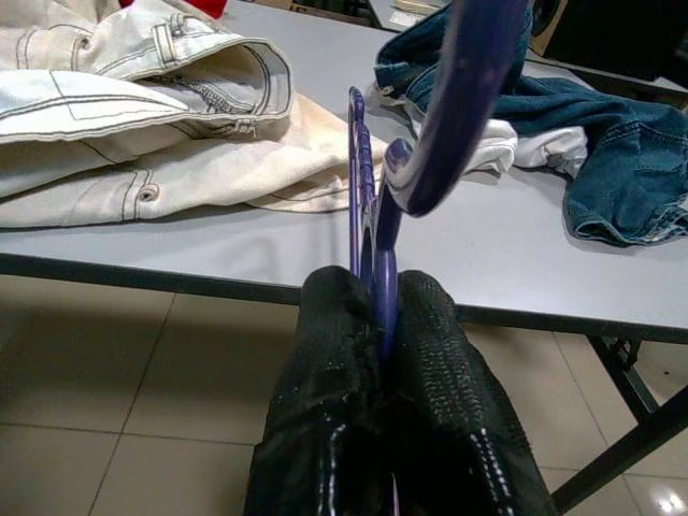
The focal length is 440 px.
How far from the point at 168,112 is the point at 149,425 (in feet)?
2.685

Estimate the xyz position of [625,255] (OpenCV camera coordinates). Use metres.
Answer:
(0.232, 0.006, 0.352)

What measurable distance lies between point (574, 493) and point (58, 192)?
0.802 meters

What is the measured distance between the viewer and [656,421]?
0.539 metres

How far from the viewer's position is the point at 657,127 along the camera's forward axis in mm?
476

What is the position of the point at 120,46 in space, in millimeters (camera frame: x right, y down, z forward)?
(-173, -156, 334)

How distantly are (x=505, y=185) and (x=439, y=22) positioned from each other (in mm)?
183

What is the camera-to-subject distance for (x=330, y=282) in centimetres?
8.1

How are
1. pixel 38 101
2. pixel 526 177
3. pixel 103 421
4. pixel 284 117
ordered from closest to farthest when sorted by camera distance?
1. pixel 38 101
2. pixel 284 117
3. pixel 526 177
4. pixel 103 421

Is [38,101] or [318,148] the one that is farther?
[318,148]

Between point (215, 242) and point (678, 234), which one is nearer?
point (215, 242)

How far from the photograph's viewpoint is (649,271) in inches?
13.44

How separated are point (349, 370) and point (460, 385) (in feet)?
0.051

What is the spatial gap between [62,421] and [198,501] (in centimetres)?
32.1

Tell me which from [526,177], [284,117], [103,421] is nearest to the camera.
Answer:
[284,117]

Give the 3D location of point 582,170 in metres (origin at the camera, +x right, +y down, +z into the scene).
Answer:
(0.235, -0.076, 0.422)

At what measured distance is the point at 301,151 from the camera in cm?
31.6

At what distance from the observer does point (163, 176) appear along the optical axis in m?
0.263

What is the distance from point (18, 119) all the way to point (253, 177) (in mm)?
127

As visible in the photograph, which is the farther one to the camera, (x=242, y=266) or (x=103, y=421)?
(x=103, y=421)

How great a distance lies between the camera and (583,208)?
0.373 metres

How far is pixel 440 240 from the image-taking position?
0.316 m

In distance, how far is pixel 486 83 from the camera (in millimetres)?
48
